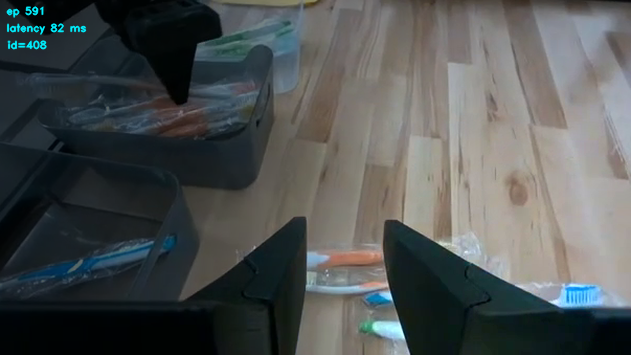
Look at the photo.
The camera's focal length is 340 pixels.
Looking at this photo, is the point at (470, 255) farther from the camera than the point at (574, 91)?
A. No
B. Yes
A
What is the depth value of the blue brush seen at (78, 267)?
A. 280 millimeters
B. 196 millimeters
A
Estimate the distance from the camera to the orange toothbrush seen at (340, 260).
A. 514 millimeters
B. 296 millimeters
B
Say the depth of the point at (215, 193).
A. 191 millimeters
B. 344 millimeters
B
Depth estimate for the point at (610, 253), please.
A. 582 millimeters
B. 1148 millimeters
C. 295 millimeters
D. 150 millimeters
C
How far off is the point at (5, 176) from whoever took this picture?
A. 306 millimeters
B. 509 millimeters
A
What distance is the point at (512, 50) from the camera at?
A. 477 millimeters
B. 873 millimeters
A
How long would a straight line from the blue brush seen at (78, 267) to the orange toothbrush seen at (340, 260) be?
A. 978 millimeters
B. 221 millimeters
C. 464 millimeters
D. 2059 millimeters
B
